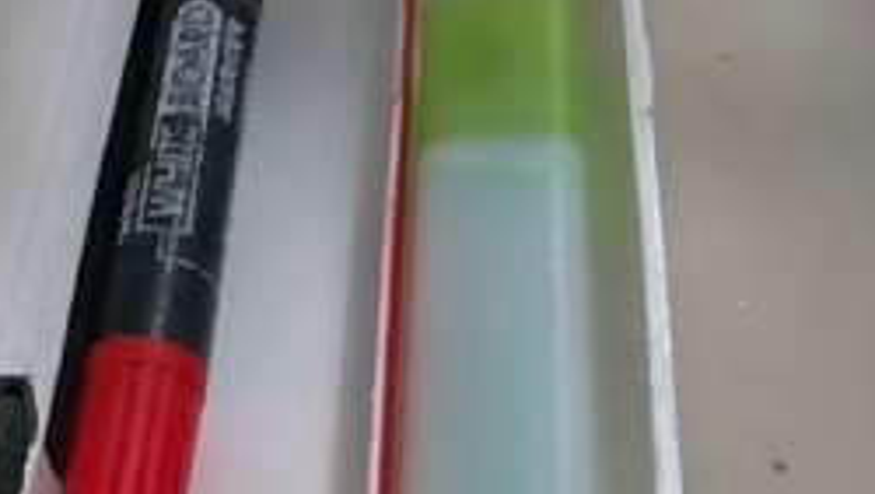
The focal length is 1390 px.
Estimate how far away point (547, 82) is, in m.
0.218
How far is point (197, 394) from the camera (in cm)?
19.3
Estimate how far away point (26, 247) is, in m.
0.202
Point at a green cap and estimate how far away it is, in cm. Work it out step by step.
Location: (498, 50)
Opposite edges: (422, 68), (583, 61)
Size in the image = √((583 - 422)² + (68 - 61)²) = 161 px
Physical size ≈ 2.6 cm
Depth = focal length · physical size / size in the image = 1390 · 2.6 / 161 = 22.4 cm
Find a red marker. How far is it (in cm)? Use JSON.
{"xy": [127, 488], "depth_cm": 17.9}
